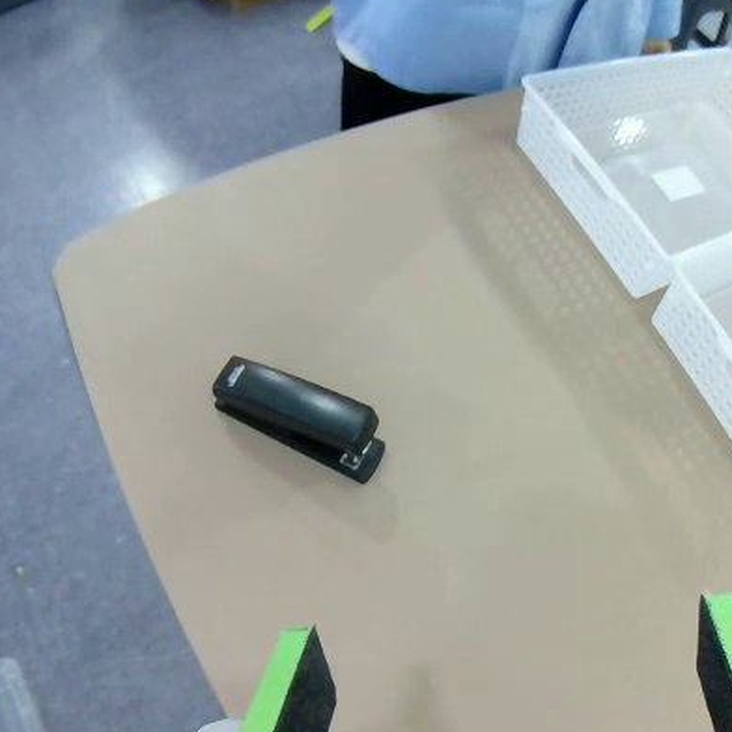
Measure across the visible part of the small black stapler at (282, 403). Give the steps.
Actual size ≈ 12.1 cm
Edge pixels: (220, 372), (382, 453)
Apparent size = √((382 - 220)² + (453 - 372)²) = 181 px
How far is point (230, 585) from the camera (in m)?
0.41
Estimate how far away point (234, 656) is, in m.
0.40
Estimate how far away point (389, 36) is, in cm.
59.5
